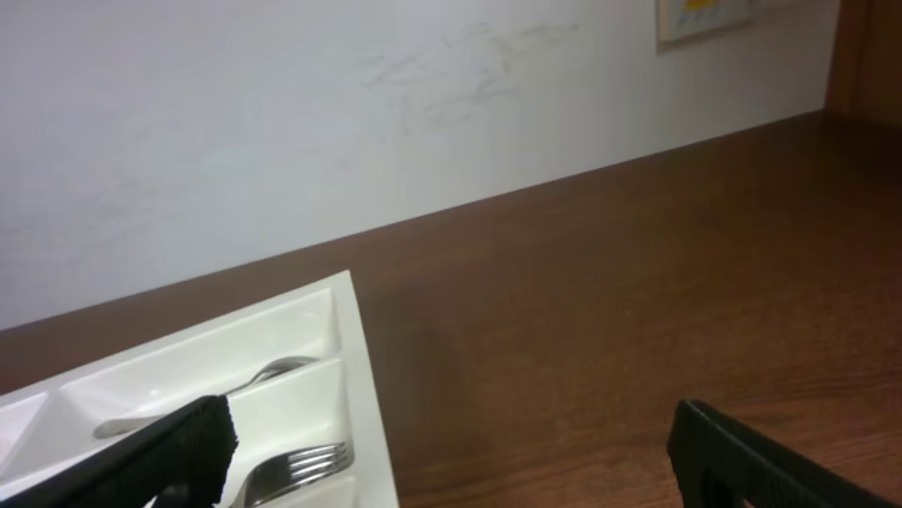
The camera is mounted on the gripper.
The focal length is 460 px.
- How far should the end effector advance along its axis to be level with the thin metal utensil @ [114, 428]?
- 21 centimeters
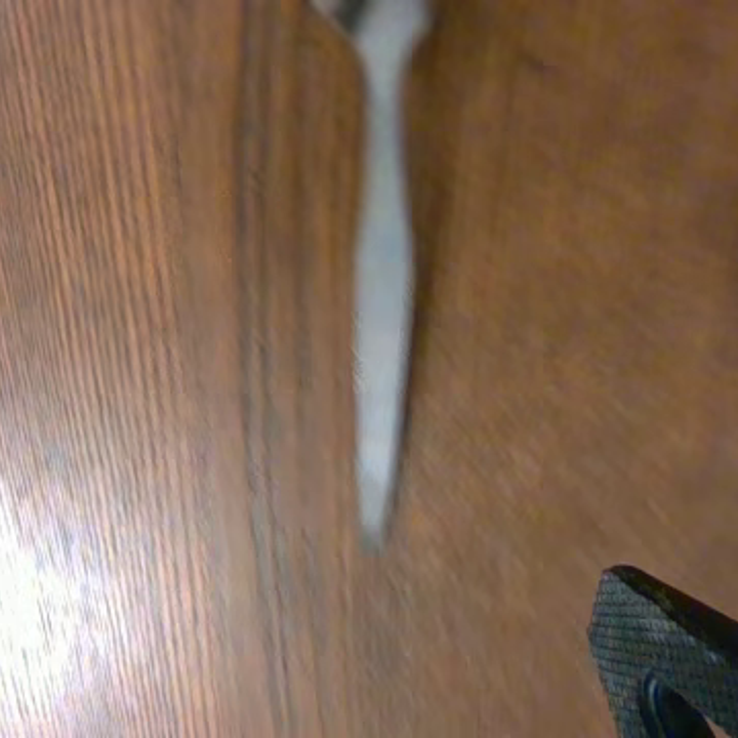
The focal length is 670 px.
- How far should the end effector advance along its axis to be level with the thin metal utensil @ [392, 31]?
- 6 centimeters
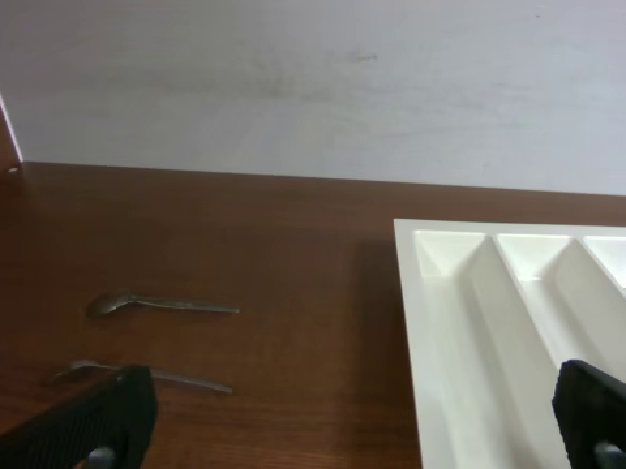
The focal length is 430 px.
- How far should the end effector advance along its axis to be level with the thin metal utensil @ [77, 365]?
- 16 centimeters
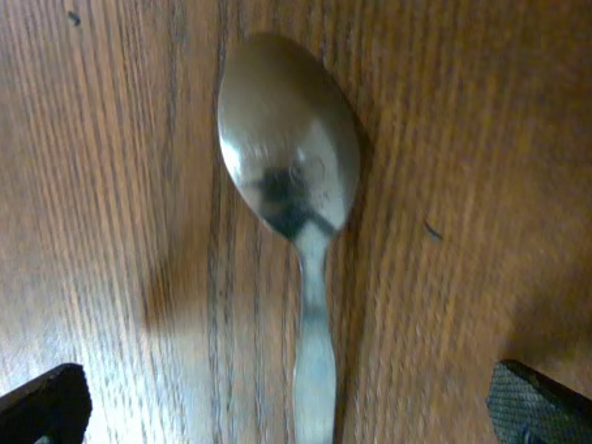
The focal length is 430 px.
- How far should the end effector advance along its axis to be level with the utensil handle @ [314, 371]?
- 1 centimeter
